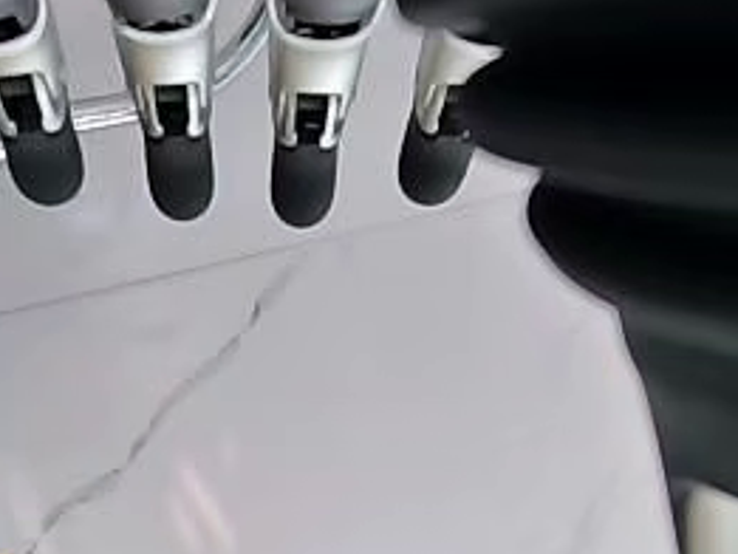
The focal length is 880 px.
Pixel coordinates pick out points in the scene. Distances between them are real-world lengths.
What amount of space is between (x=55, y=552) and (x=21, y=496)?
5.7 centimetres

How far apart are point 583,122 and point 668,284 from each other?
0.042 feet

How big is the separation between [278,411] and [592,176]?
0.671 m

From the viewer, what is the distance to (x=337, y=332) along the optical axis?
28.64 inches

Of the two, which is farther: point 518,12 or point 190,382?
point 190,382

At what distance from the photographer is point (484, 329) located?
78.3 cm

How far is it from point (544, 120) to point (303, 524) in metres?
0.722

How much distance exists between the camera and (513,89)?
68mm

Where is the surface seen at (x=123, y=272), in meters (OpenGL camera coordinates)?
(-0.184, 0.002, -0.651)

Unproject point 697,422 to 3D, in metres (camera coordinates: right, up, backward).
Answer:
(0.025, -0.011, -0.068)

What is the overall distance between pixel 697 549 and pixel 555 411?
77.8 cm

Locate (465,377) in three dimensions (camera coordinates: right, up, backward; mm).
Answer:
(85, -91, -785)

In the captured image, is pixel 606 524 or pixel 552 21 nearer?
pixel 552 21

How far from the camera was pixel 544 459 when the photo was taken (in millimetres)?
837

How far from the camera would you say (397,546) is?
0.789 metres

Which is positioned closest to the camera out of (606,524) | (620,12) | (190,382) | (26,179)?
(620,12)

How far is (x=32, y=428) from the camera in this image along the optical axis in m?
0.641

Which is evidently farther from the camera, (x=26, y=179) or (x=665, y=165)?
(x=26, y=179)

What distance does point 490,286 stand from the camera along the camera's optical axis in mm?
777

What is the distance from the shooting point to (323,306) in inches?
28.30

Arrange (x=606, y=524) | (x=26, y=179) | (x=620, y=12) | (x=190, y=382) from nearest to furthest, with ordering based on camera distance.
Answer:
(x=620, y=12) < (x=26, y=179) < (x=190, y=382) < (x=606, y=524)

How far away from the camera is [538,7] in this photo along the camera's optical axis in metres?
0.062

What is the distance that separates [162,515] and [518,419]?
33.7 centimetres
